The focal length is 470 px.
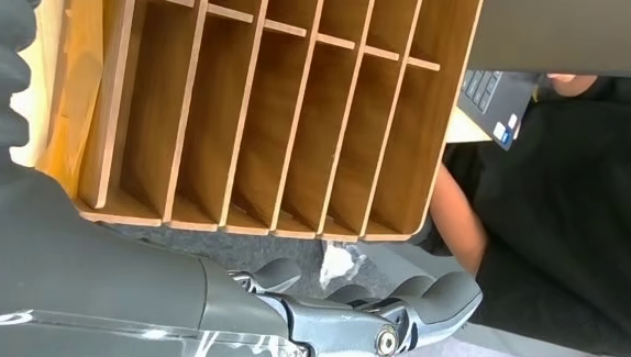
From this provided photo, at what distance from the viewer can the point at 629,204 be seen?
0.68 meters

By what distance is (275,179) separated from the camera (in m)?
0.24

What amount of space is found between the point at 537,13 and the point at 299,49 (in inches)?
6.95

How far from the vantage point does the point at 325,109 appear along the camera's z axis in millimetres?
243

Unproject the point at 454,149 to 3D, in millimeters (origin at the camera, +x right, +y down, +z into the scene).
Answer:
(257, -53, 854)

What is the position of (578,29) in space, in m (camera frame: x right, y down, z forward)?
(0.162, -0.092, 0.277)

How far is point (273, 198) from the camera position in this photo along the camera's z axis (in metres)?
0.24

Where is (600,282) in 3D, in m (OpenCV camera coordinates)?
(0.425, 0.156, 0.673)

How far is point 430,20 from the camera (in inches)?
10.12

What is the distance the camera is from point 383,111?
0.25m

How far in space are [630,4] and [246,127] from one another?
0.742ft

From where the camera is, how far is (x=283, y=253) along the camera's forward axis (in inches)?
55.71

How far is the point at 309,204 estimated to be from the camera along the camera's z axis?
25.2 cm

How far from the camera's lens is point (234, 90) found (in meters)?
0.22

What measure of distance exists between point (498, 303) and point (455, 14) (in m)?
0.60

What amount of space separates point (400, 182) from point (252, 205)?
8.5 centimetres

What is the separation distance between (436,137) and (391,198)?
1.77 inches
